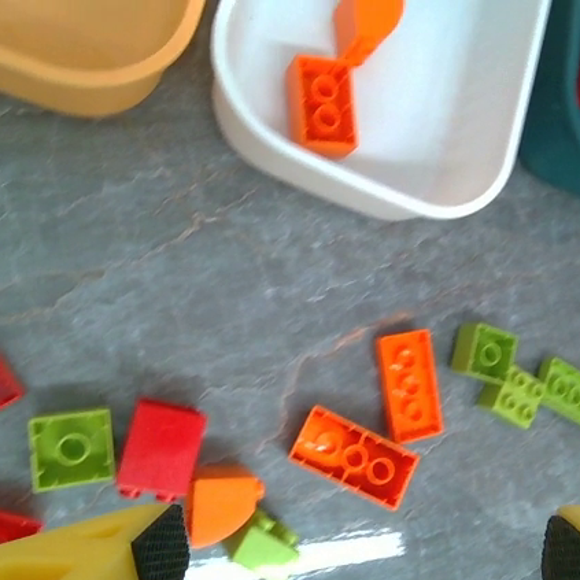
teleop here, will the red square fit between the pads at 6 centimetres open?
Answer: yes
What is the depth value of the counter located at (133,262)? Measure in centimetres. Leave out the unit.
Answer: 27
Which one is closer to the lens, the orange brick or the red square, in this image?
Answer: red square
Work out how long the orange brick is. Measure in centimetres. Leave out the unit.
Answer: 6
